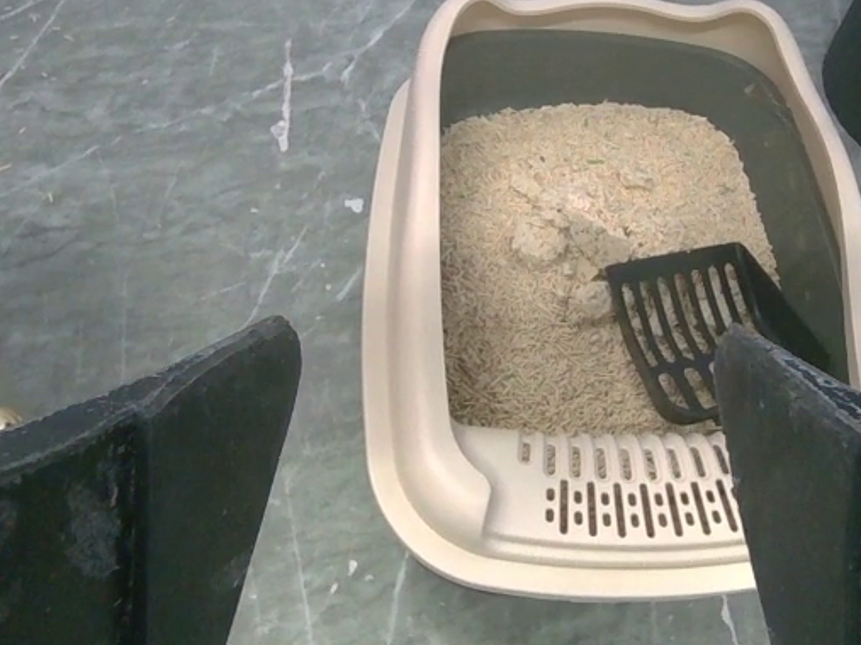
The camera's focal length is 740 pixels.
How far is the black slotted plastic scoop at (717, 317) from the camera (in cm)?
44.0
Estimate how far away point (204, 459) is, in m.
0.106
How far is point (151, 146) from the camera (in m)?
0.486
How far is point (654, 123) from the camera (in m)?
0.536
